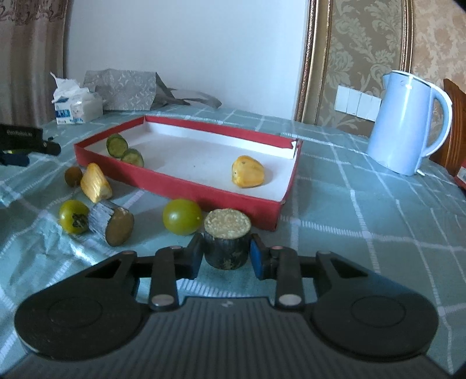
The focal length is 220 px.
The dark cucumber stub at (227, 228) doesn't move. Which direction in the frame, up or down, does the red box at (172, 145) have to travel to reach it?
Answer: down
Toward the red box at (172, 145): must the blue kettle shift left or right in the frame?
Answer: left
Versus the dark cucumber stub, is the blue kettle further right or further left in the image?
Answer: right
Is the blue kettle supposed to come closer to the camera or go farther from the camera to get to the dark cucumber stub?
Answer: closer
